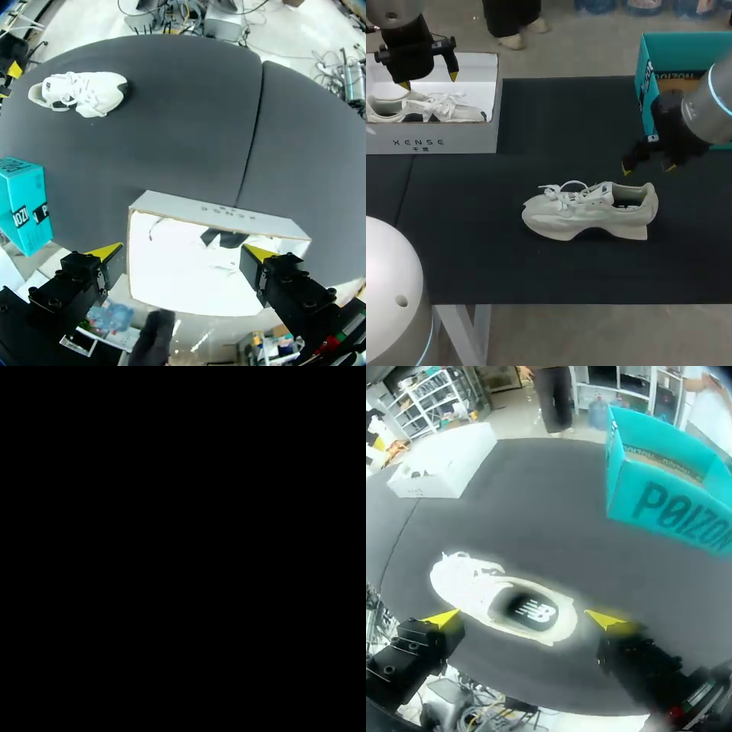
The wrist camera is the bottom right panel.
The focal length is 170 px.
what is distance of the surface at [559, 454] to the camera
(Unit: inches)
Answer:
roughly 17.5 inches
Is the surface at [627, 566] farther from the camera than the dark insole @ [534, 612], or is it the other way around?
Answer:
the surface at [627, 566]
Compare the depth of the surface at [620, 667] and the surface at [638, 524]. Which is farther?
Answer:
the surface at [638, 524]
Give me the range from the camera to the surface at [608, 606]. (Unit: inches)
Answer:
roughly 11.0 inches
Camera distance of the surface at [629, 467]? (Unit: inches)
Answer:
roughly 8.4 inches
